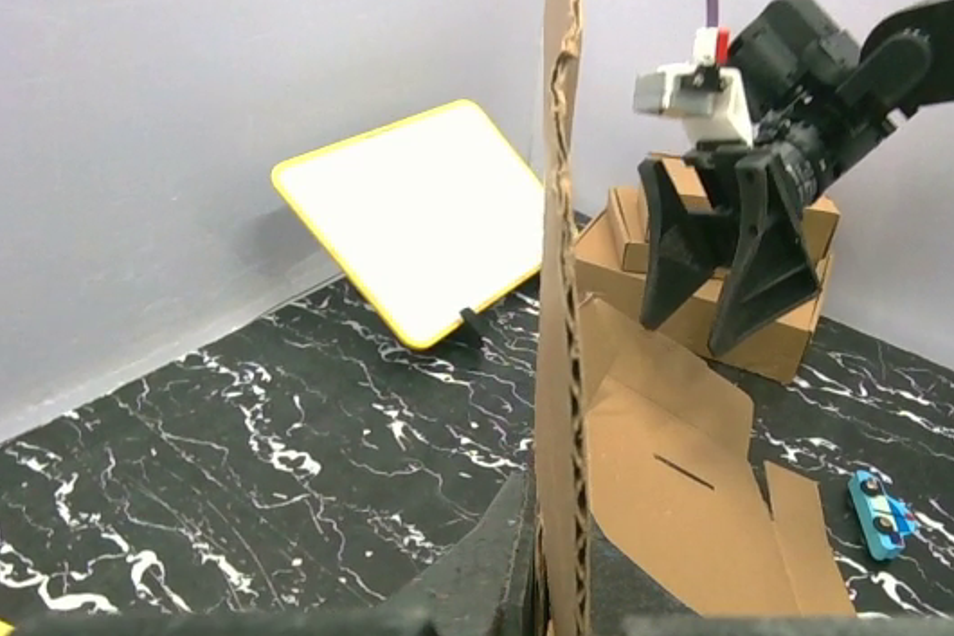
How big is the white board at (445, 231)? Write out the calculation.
Real size ≈ 20.8 cm
Opposite edges: (366, 133), (499, 297)
Size in pixels = √((499 - 366)² + (297 - 133)²) = 211 px
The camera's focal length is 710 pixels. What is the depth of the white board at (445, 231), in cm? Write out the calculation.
Distance from the camera = focal length × real size / size in pixels = 710 × 20.8 / 211 = 70.0 cm
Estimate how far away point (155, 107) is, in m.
0.561
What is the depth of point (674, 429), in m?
0.536
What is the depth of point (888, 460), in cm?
63.5
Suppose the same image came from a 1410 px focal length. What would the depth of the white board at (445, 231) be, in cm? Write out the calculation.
Distance from the camera = focal length × real size / size in pixels = 1410 × 20.8 / 211 = 139.0 cm
